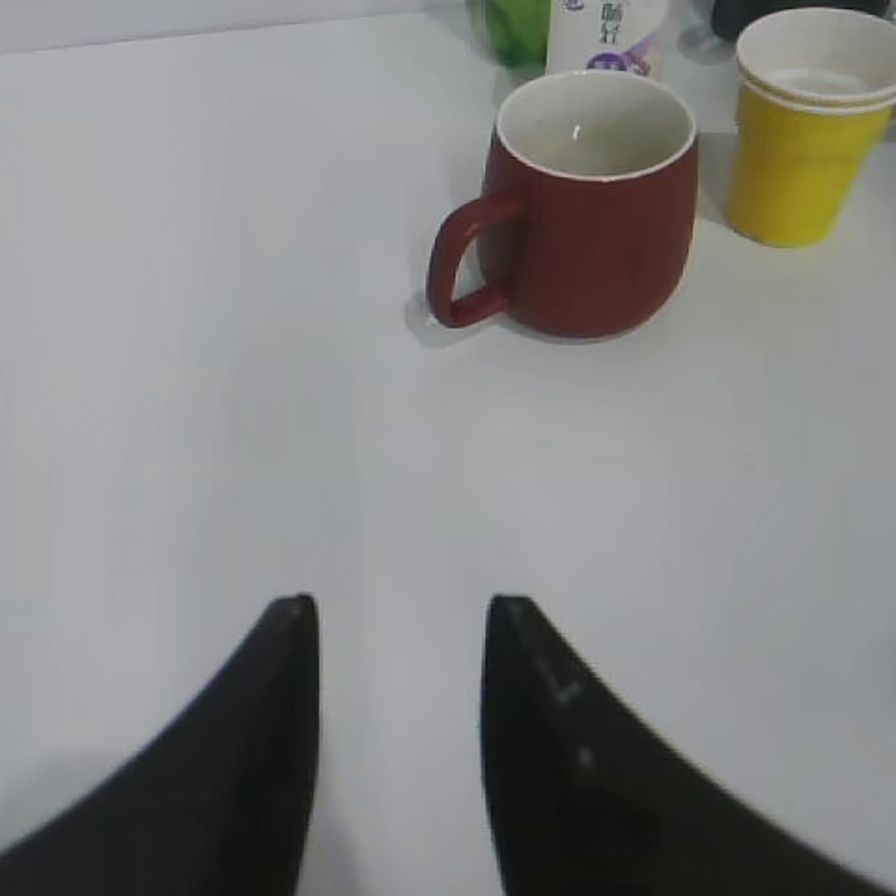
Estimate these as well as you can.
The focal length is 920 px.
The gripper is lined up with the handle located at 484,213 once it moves 3.8 cm to the right and 1.9 cm up.
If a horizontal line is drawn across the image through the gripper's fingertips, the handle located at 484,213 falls above it.
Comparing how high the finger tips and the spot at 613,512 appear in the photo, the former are lower.
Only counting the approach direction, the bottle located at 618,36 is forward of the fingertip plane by 37.4 cm.
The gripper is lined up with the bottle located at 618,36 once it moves 11.1 cm to the right and 8.4 cm up.
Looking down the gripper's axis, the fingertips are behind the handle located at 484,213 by 26.0 cm.
